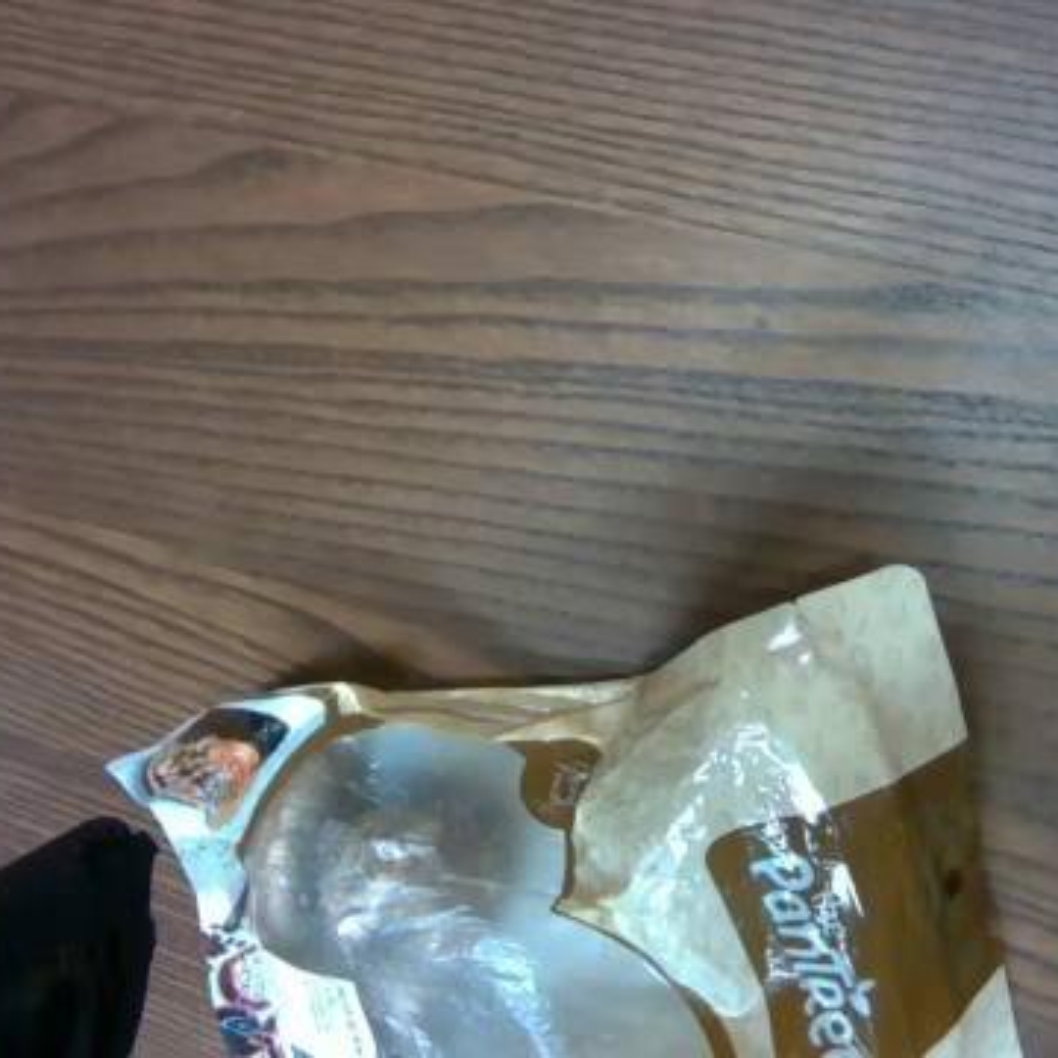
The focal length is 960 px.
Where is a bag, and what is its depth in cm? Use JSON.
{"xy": [606, 853], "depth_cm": 21.7}
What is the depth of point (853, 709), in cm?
20.7
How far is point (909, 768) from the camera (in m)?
0.208
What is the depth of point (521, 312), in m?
0.250
